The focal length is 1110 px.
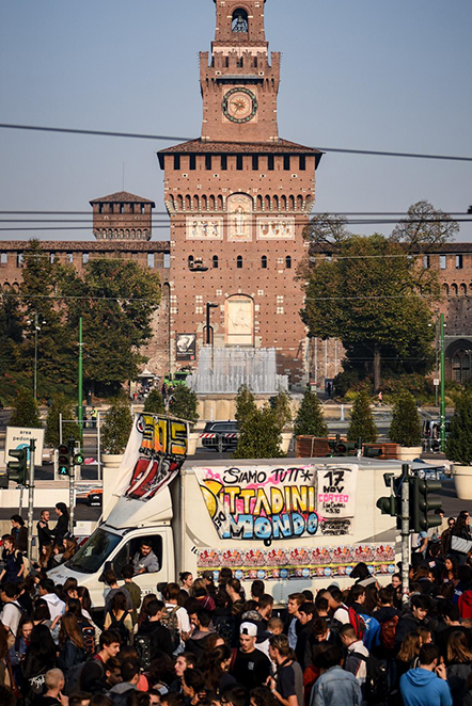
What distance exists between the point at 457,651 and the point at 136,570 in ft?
17.8

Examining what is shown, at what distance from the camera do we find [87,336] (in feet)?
226

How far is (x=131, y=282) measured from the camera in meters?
72.6

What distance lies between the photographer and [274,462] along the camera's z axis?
1421 cm

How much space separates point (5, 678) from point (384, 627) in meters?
3.41

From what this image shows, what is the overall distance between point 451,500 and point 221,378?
39974 millimetres

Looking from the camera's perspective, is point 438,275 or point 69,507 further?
point 438,275

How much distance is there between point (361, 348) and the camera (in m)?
70.0

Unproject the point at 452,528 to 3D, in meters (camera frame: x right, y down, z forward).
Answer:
(3.25, 2.64, 16.75)

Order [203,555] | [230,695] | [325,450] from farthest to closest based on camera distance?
1. [325,450]
2. [203,555]
3. [230,695]

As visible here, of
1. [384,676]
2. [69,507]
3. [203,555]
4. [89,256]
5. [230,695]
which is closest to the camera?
[230,695]

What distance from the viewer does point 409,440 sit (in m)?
34.0

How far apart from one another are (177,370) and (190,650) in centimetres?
6257

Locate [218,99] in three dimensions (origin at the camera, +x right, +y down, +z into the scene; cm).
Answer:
(-122, -1759, 7673)

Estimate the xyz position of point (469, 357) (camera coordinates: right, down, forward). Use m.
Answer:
(16.73, 0.34, 79.55)

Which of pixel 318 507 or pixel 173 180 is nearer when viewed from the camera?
pixel 318 507

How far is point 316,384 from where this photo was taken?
243 feet

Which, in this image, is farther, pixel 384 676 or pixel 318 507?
pixel 318 507

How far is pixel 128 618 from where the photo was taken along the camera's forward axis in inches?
407

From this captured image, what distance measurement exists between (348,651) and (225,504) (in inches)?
197

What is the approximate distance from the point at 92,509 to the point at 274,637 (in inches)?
734

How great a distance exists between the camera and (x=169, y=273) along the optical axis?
7740 cm

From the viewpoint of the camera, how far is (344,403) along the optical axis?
6495cm
